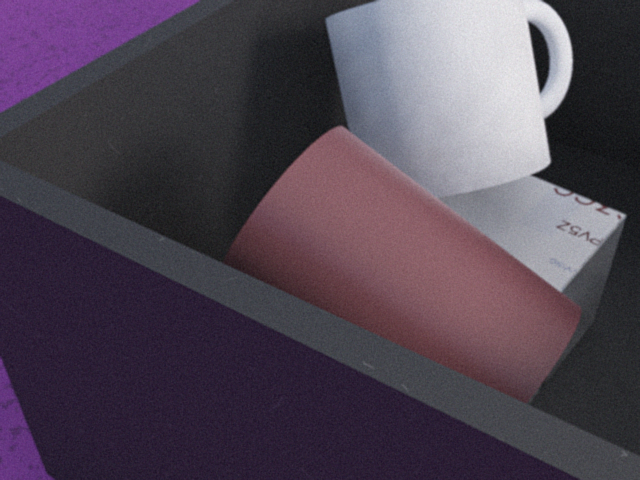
Which is the closer of the two, the surface at 153,106 or the surface at 595,364? the surface at 153,106
Give me the range from the camera to the mug seen at 450,87. 31.1 centimetres
does the camera sit more than 40 centimetres from the surface at 468,473
True or false? false
Which one is less deep in the scene, the surface at 592,438 or the surface at 469,65? the surface at 592,438
Give the depth of the surface at 573,182 relative to the camera. 51.4 centimetres
Does the surface at 572,115 lie beyond 40 centimetres of the camera? True or false? true
